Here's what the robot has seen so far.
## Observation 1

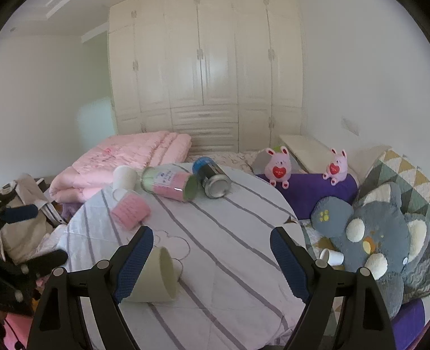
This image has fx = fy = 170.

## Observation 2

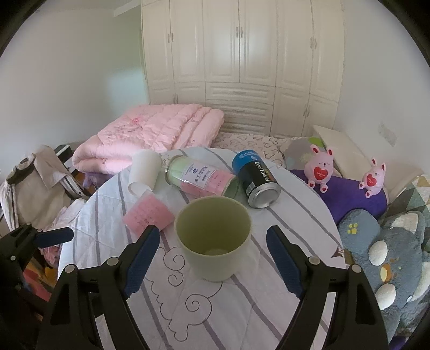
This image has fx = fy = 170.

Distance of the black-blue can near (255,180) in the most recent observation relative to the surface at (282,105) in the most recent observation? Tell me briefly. Best guess: 1.7 meters.
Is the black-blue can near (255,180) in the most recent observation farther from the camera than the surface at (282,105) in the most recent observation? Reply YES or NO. NO
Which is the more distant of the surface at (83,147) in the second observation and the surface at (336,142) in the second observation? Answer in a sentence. It would be the surface at (336,142) in the second observation.
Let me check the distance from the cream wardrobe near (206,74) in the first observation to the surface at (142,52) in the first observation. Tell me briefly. Roughly 0.8 meters.
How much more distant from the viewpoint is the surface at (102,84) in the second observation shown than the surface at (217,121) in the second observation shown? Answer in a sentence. It's 0.7 meters deeper.
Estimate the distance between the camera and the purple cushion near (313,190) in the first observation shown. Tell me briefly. Roughly 0.7 meters.
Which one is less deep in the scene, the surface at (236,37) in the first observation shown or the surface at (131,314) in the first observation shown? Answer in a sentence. I'd say the surface at (131,314) in the first observation shown.
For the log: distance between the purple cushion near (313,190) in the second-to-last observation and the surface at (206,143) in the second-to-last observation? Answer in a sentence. My estimate is 1.6 meters.
